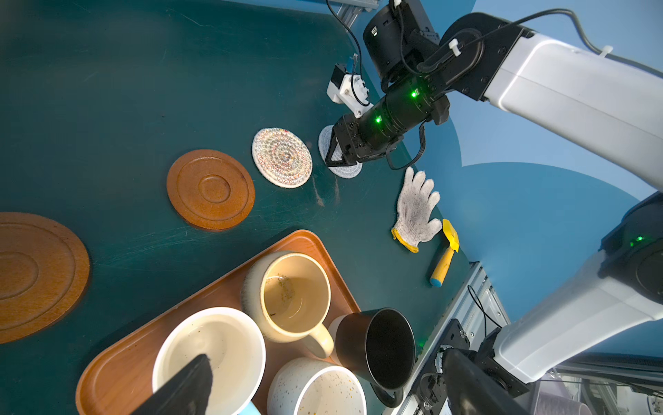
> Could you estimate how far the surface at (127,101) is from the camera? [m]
Roughly 0.293 m from the viewpoint.
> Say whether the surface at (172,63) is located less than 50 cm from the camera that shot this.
Yes.
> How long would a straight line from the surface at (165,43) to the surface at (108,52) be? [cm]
Around 7.2 cm, point to point.
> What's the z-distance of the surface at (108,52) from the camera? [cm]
The camera is 29.6 cm from the surface at (108,52).
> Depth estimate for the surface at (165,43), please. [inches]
I'd say 13.3 in.
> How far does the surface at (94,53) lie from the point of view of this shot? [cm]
Estimated at 28.7 cm.
